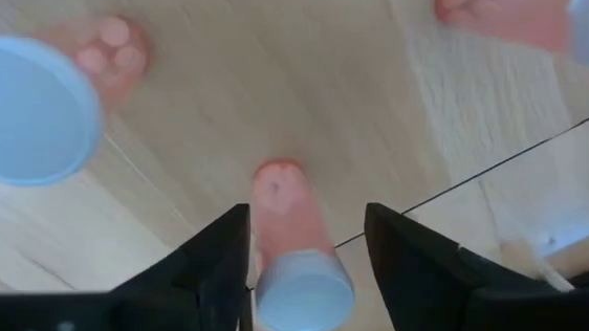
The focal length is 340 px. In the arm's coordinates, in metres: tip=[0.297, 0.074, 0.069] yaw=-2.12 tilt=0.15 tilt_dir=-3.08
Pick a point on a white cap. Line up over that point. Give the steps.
White cap: pixel (24, 101)
Spot straight below the gripper: (301, 168)
Offset right in the picture: about -0.054 m
Offset up in the picture: about 0.050 m
Picture right, in the arm's axes = (cos(yaw), sin(yaw)) = (cos(-2.12), sin(-2.12)) = (-0.522, -0.853)
Picture up, in the arm's axes = (-sin(yaw), cos(yaw)) = (0.853, -0.522)
Move = offset right * picture right + offset up * picture up = -0.054 * (-0.522, -0.853) + 0.050 * (0.853, -0.522) = (0.071, 0.020) m
Target = tip + move = (0.297, 0.074) + (0.071, 0.020) = (0.368, 0.094) m
Distance to move = sqrt(0.071^2 + 0.020^2) = 0.074 m
Lined up already (within 0.02 m)? 0.074 >= 0.02, so no
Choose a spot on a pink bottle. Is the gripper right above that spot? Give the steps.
Pink bottle: pixel (550, 9)
Spot straight below the gripper: (301, 168)
Offset right in the picture: about 0.047 m
Offset up in the picture: about 0.061 m
Picture right, in the arm's axes = (cos(yaw), sin(yaw)) = (cos(-2.12), sin(-2.12)) = (-0.522, -0.853)
Picture up, in the arm's axes = (-sin(yaw), cos(yaw)) = (0.853, -0.522)
Move = offset right * picture right + offset up * picture up = 0.047 * (-0.522, -0.853) + 0.061 * (0.853, -0.522) = (0.027, -0.072) m
Target = tip + move = (0.297, 0.074) + (0.027, -0.072) = (0.324, 0.002) m
Distance to move = sqrt(0.027^2 + (-0.072)^2) = 0.077 m
Lined up (within 0.02 m)? 0.077 >= 0.02, so no
